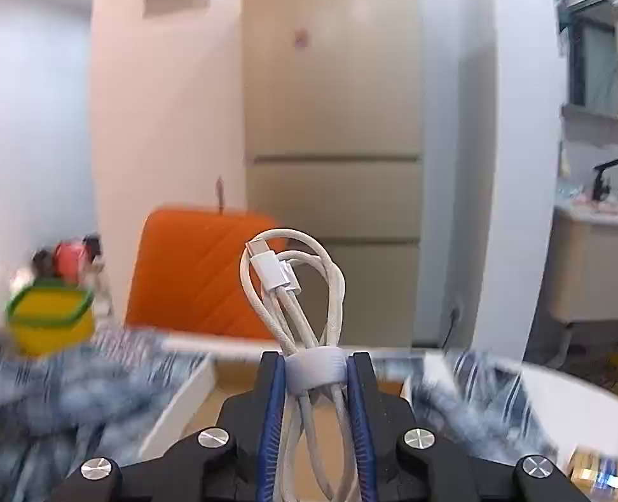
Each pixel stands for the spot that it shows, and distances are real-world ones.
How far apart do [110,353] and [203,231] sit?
0.269 m

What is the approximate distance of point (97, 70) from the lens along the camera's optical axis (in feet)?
5.039

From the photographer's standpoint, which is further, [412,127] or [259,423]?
[412,127]

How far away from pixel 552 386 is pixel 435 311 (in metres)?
1.362

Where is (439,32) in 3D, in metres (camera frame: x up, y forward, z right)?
(0.930, 1.399, 0.547)

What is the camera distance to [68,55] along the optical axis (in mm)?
2650

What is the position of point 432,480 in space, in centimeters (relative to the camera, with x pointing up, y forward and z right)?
(-4.5, 6.5, 2.4)

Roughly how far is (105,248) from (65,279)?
3.841 ft

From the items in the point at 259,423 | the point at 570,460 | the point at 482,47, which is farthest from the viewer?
the point at 482,47

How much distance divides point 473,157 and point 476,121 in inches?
5.34

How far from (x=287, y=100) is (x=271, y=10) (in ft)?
0.934

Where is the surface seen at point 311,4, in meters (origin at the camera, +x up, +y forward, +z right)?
(0.707, 0.958, 0.004)

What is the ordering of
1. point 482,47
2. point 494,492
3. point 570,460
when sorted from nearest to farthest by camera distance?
point 494,492 → point 570,460 → point 482,47

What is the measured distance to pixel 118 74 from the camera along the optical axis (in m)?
1.538

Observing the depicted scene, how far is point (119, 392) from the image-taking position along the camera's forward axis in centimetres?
42.2

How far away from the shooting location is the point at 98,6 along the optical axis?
1.435m

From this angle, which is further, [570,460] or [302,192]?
[302,192]

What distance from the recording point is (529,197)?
112.8 centimetres

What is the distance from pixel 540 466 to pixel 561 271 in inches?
58.25

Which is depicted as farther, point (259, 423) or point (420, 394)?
point (420, 394)

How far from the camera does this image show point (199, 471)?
0.219ft

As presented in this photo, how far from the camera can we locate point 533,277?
3.946ft

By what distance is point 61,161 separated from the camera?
2824 mm
